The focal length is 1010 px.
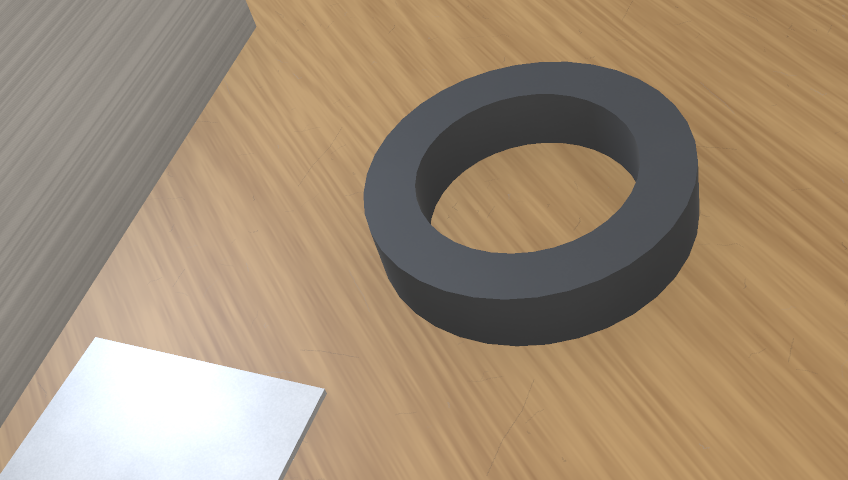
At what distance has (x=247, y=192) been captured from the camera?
400 millimetres

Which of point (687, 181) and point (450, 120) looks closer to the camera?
point (687, 181)

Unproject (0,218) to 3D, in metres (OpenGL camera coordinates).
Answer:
(-0.142, 0.007, -0.338)

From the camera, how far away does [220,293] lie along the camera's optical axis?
36.5 cm

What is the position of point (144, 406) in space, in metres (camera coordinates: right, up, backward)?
(-0.093, -0.055, -0.334)

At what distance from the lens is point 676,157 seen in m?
0.327

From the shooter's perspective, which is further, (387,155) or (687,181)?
(387,155)

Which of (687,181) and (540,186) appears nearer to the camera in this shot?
(687,181)

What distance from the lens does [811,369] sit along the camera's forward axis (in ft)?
0.959

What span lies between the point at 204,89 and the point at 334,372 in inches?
6.74

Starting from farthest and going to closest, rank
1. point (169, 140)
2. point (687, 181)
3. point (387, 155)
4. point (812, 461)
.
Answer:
point (169, 140), point (387, 155), point (687, 181), point (812, 461)

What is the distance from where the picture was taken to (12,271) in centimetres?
34.5

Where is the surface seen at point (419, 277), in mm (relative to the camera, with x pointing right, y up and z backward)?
(-1, -12, -317)

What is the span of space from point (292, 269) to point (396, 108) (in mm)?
89

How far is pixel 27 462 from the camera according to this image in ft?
1.080

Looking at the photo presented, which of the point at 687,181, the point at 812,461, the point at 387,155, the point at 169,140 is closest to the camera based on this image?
the point at 812,461

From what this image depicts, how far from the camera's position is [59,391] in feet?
1.138

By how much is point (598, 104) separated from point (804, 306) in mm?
98

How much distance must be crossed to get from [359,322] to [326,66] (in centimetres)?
14.8

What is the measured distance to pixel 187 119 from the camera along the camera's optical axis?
43.3cm

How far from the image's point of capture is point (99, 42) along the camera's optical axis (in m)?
0.377

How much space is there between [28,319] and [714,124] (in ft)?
0.837

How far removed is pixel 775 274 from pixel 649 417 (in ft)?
0.215
